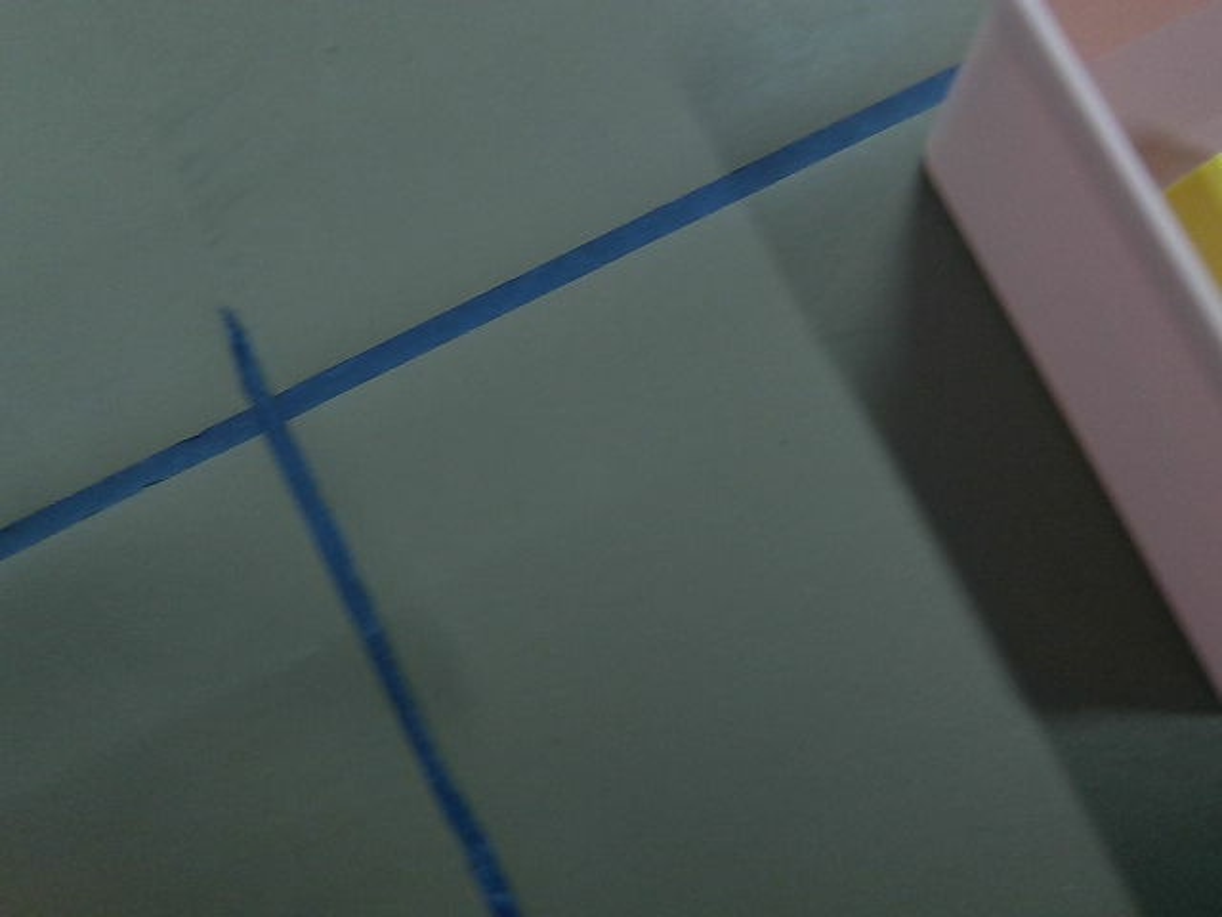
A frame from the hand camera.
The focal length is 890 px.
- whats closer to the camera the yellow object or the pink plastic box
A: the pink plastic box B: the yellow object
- A
